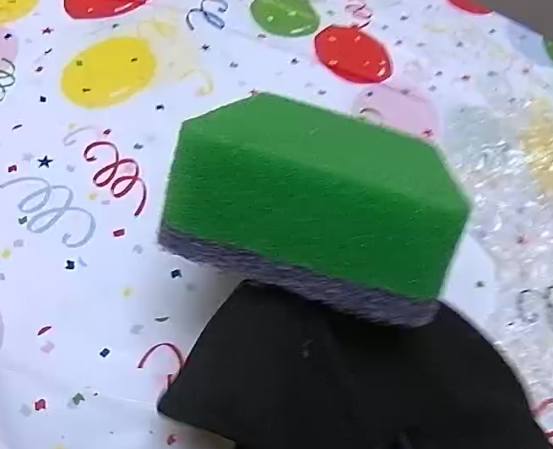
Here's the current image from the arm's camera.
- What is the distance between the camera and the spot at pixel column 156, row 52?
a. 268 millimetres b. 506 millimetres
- a
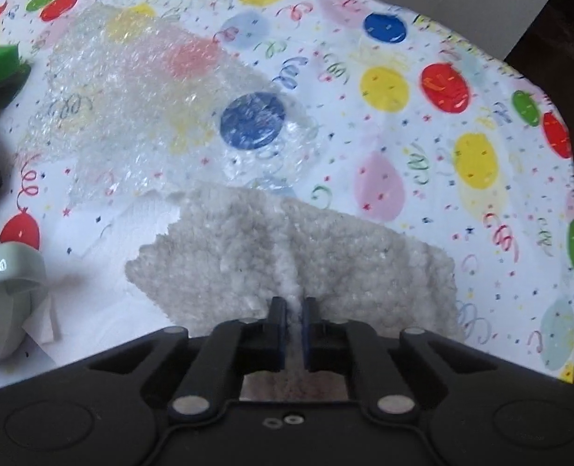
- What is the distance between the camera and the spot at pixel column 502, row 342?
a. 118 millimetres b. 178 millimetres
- b
